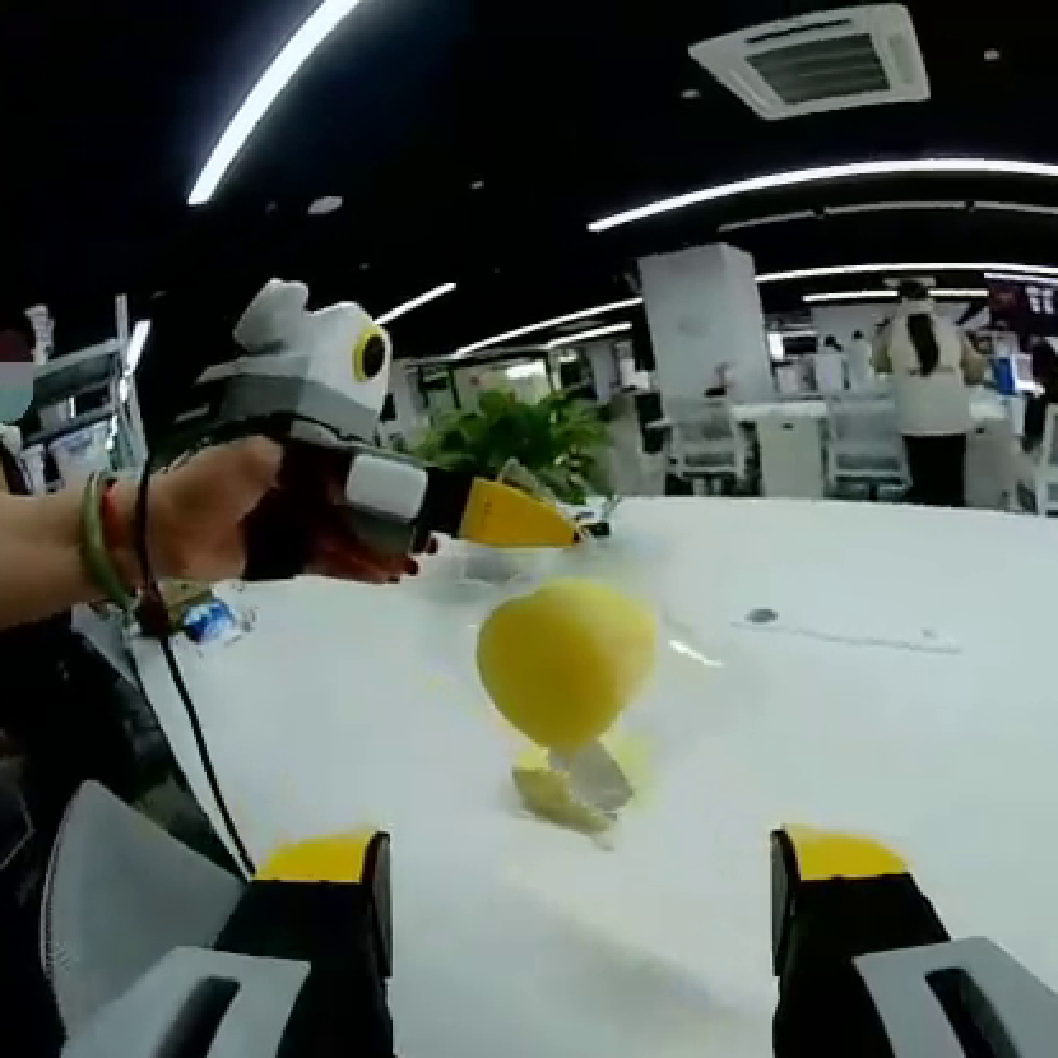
> When painting this scene from back to front, would the plant be painted before the yellow round block at pixel 567,648?
yes
> In the OpenGL convention, where the camera looks down the negative z axis, which object has a z value nearer to zero, the yellow round block at pixel 567,648 or the plant?
the yellow round block
